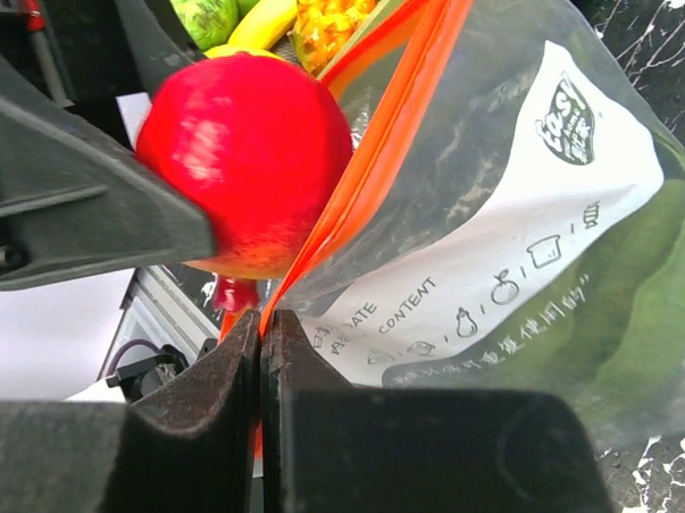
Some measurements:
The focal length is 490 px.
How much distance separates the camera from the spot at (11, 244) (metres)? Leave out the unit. 0.15
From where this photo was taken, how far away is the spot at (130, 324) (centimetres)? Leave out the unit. 72
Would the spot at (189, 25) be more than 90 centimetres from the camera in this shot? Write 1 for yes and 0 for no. 0
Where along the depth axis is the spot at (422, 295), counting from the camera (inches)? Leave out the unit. 6
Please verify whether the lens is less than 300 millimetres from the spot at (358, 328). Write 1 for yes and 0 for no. 1
